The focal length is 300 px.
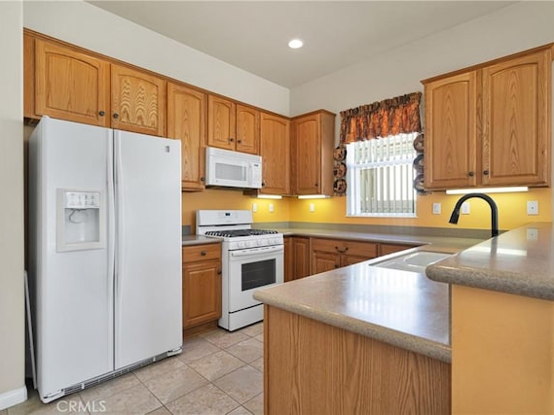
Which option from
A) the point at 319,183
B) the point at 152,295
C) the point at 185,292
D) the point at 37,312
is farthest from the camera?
the point at 319,183

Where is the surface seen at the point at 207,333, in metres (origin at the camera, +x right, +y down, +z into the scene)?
(-0.63, 1.15, 2.75)

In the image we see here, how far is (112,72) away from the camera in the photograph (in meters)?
2.46

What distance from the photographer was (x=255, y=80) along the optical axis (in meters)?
3.88

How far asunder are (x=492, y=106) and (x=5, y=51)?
3.33 meters

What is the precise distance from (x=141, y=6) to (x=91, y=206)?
1.82 meters

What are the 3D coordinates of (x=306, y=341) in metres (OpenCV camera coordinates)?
(0.08, 0.39, 0.88)

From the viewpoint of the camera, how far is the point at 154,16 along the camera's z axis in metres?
2.68

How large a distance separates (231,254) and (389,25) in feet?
8.47

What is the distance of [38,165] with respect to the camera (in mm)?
1815

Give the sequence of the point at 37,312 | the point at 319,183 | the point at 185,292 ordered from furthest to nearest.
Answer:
the point at 319,183
the point at 185,292
the point at 37,312

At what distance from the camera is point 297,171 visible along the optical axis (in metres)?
3.90

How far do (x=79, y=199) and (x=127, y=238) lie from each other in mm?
379

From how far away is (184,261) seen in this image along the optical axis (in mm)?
2556

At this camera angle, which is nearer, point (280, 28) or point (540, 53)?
point (540, 53)

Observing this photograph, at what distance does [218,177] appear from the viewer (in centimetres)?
314

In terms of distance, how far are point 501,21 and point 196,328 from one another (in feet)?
12.4

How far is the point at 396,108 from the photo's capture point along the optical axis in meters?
3.22

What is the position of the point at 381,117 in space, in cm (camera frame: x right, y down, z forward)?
(113, -99, 335)

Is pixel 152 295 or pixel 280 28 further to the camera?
pixel 280 28

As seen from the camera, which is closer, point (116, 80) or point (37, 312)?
point (37, 312)

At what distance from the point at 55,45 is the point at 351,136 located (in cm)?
288

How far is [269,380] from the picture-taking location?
0.97 meters
